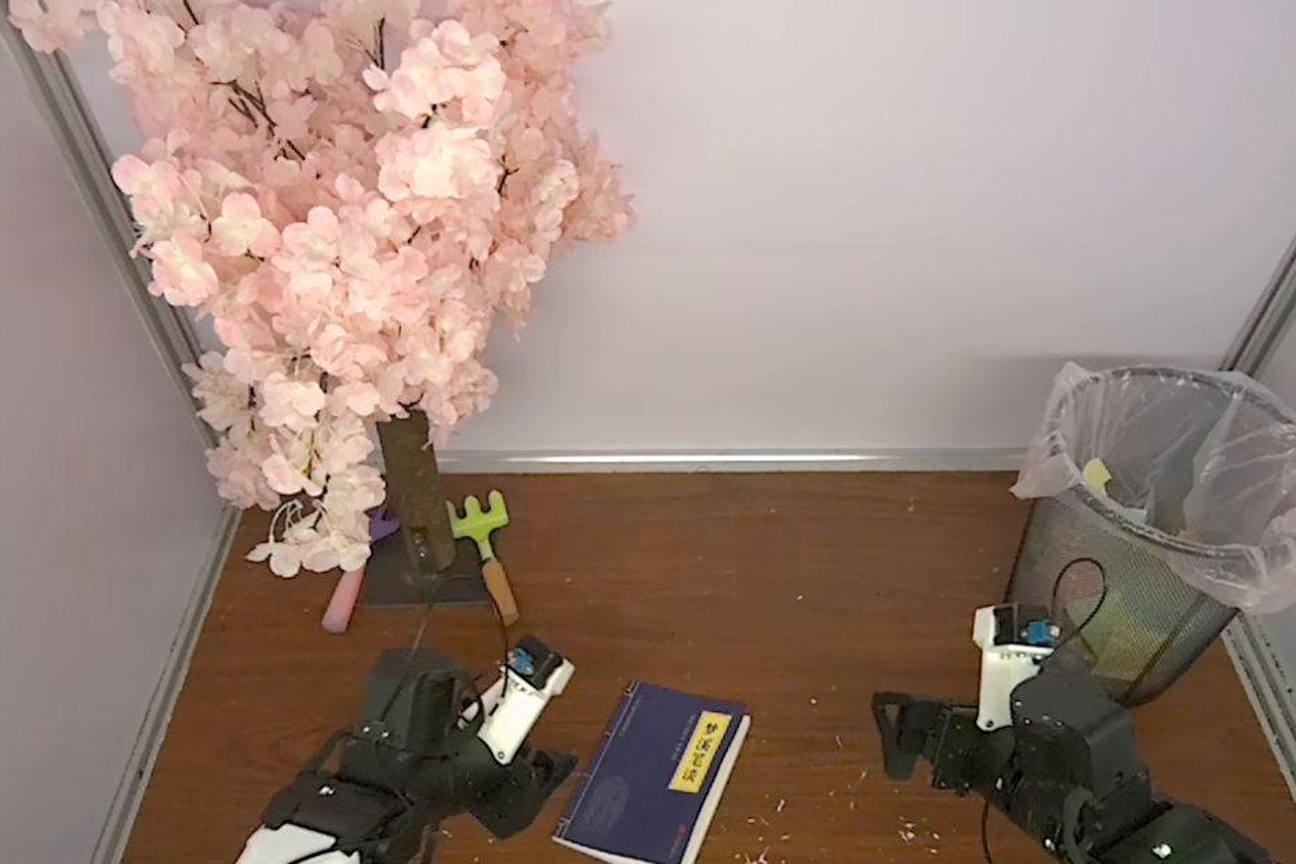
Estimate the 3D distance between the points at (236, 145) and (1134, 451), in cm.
85.1
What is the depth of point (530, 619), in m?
1.090
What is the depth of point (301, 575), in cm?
77.3
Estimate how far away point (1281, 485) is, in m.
0.876
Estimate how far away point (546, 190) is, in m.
0.784
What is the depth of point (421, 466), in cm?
100.8
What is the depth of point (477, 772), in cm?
73.4
